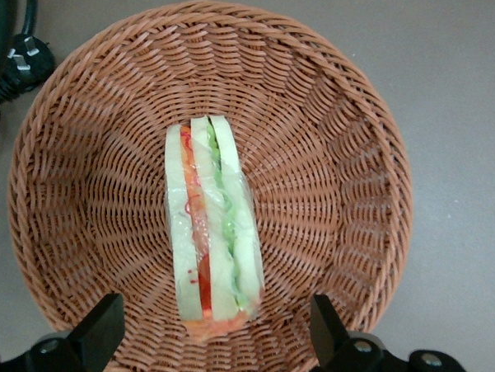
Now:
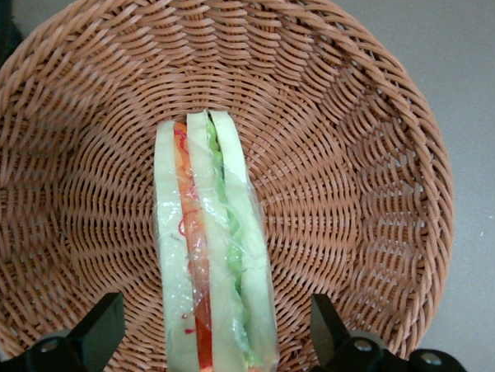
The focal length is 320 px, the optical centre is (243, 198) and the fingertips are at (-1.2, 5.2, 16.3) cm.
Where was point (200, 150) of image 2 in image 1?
[202, 148]
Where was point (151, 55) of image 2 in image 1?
[161, 71]
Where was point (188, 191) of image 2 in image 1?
[192, 180]
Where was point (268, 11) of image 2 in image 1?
[254, 34]
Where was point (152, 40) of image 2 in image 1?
[161, 59]
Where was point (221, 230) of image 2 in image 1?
[218, 209]
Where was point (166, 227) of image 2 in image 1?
[175, 207]
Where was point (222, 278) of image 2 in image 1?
[218, 244]
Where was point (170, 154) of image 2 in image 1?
[177, 152]
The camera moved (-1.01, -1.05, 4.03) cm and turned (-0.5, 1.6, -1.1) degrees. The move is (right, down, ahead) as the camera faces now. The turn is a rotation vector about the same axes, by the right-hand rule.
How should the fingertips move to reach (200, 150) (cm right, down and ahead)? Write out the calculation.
In image 1: (202, 148)
Lens distortion: small
Without the rotation = (202, 148) rotated by (0.5, -1.6, 1.1) degrees = (194, 144)
Shift in x = 194 - 200 = -6 px, too small to triangulate
Depth ≈ 17.4 cm
Right of the camera = (x - centre x) * depth / focal length = (200 - 243) * 17.4 / 320 = -2.3 cm
Down from the camera = (y - centre y) * depth / focal length = (150 - 198) * 17.4 / 320 = -2.6 cm
Offset = (right, down, depth) - fingertips = (-2.3, -2.6, 17.4) - (-1.2, 5.2, 16.3) = (-1.1, -7.8, 1.1) cm
Would the fingertips close on that exact spot? no
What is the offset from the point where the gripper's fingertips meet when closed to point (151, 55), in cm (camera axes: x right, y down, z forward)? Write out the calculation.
In image 1: (161, 71)
Lens distortion: small
Without the rotation = (161, 71) rotated by (0.5, -1.6, 1.1) degrees = (154, 65)
Shift in y = 65 - 55 = 10 px
Pixels from centre = 65 - 198 = -133 px
Depth = (focal length * move down - pixels from centre * move ahead) / shift = (320 * (-1.05) - (-133) * 4.03) / 10 = (-336 - (-535.99)) / 10 = 199.99 / 10 = 20.0 cm
Right of the camera = (x - centre x) * depth / focal length = (151 - 243) * 20.0 / 320 = -5.8 cm
Down from the camera = (y - centre y) * depth / focal length = (55 - 198) * 20.0 / 320 = -8.9 cm
Offset = (right, down, depth) - fingertips = (-5.8, -8.9, 20.0) - (-1.2, 5.2, 16.3) = (-4.6, -14.1, 3.7) cm
Would the fingertips close on that exact spot? no
